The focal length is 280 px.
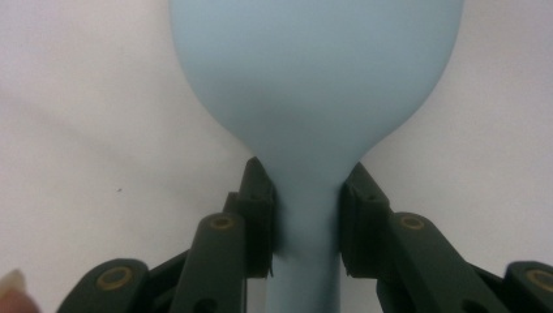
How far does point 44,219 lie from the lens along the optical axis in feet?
0.389

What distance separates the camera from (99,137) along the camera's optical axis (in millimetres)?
112

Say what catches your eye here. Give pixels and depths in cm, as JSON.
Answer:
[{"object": "hairbrush", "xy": [313, 78], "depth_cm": 6.8}]

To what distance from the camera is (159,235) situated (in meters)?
0.119

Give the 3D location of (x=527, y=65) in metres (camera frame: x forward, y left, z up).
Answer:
(0.106, -0.095, 0.034)

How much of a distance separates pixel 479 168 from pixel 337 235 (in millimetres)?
72

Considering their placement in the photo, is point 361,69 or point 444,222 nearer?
point 361,69

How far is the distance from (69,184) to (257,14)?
0.105 meters

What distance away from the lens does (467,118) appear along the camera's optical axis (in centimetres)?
10.9

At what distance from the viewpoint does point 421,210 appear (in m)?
0.116

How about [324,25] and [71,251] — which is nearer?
[324,25]

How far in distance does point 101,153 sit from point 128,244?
0.131 ft

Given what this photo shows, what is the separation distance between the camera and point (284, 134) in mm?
75

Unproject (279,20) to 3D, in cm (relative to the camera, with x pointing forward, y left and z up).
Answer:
(6.4, -0.1, 3.1)

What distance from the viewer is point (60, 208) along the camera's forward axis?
0.117 metres

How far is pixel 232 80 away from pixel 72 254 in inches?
4.38

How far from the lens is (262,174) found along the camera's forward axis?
0.086m
